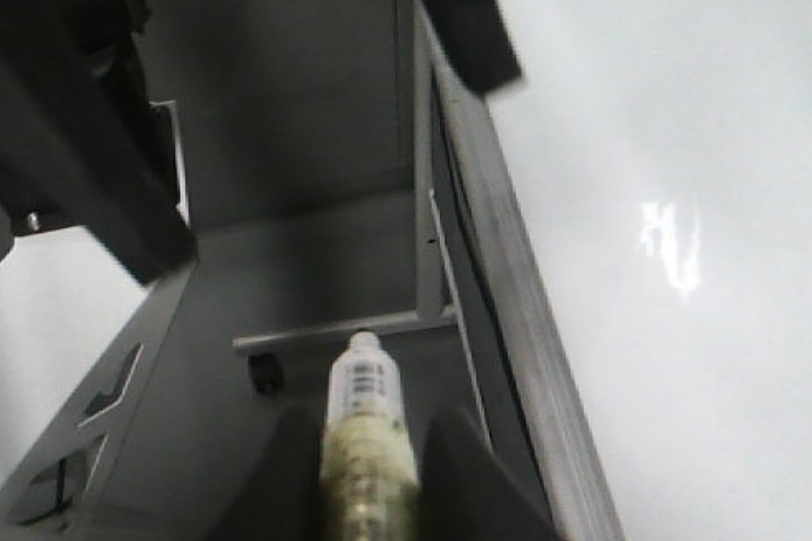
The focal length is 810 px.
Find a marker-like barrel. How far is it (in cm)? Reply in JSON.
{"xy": [369, 440], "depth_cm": 10.2}
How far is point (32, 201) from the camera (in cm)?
47.8
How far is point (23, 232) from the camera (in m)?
0.490
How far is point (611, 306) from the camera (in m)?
0.280
